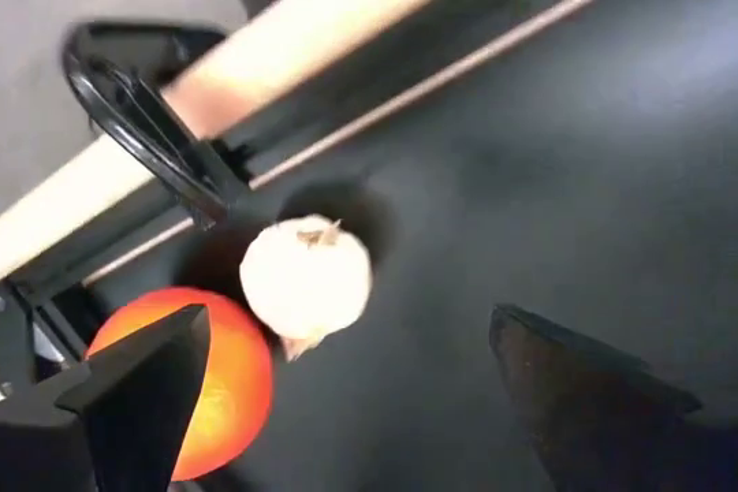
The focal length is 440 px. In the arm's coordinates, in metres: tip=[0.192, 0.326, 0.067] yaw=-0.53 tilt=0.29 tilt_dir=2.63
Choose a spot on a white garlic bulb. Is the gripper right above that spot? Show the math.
White garlic bulb: at (305, 267)
Spot straight below the gripper: (393, 239)
Offset right in the image ≈ -0.024 m
Offset up in the image ≈ 0.001 m
Image right, in the arm's axes = (cos(yaw), sin(yaw)) = (cos(-0.53), sin(-0.53)) = (0.863, -0.506)
Image up, in the arm's axes = (-sin(yaw), cos(yaw)) = (0.506, 0.863)
Move = offset right × image right + offset up × image up = -0.024 × (0.863, -0.506) + 0.001 × (0.506, 0.863) = (-0.020, 0.013) m
New position = tip + move = (0.192, 0.326) + (-0.020, 0.013) = (0.172, 0.339) m
Length of the move = √((-0.020)² + 0.013²) = 0.024 m
Lined up (within 0.02 m)? 0.024 ≥ 0.02, so no
